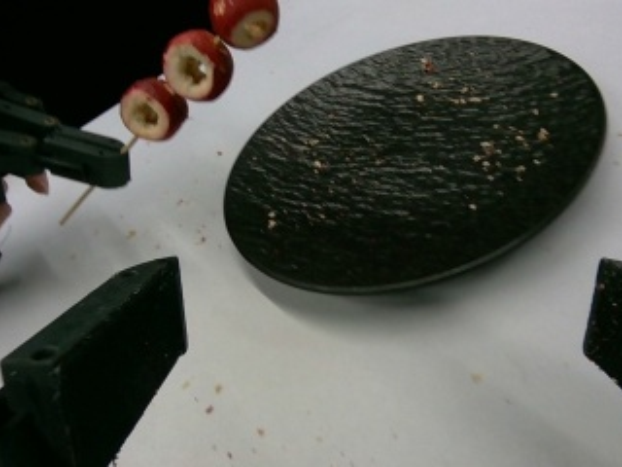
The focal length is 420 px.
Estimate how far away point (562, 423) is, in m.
0.139
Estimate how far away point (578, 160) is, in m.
0.181
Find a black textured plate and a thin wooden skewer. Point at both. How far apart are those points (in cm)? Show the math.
Black textured plate: pixel (416, 164), depth ≈ 23.5 cm
Thin wooden skewer: pixel (72, 209), depth ≈ 36.0 cm
Offset across the image ≈ 27.4 cm
Depth offset = 36.0 - 23.5 = 12.5 cm
Distance = √(offset across the image² + depth offset²) = √(27.4² + 12.5²) = 30.1 cm
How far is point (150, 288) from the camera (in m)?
0.079
